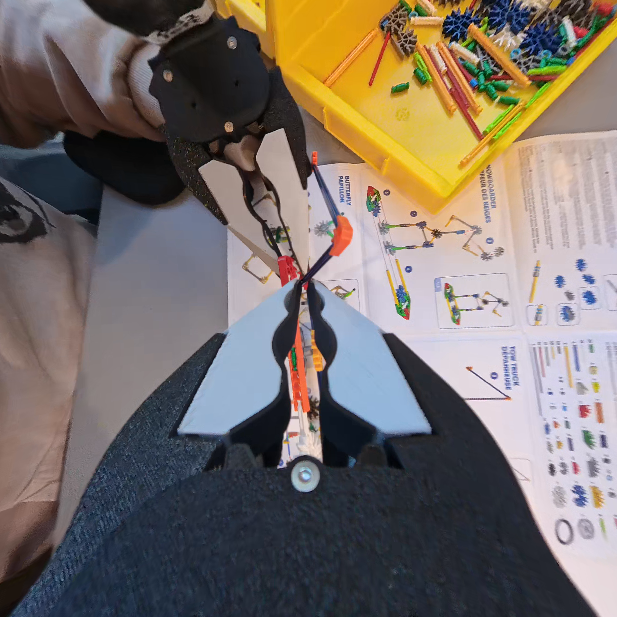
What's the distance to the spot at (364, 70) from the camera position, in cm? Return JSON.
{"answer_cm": 28.4}

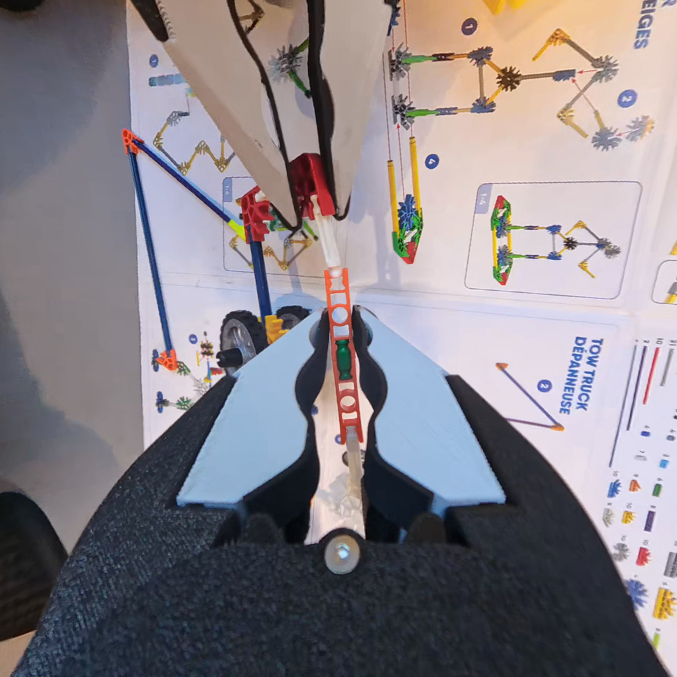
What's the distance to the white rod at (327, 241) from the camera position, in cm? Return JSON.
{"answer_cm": 13.3}

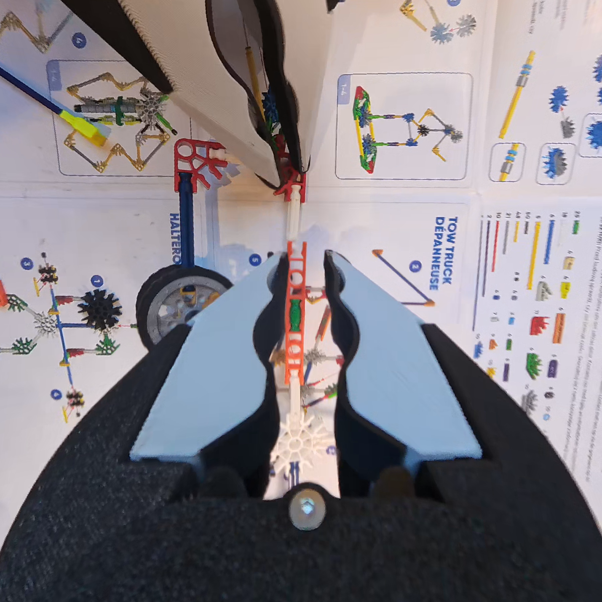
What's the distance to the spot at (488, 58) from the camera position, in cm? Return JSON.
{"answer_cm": 16.1}

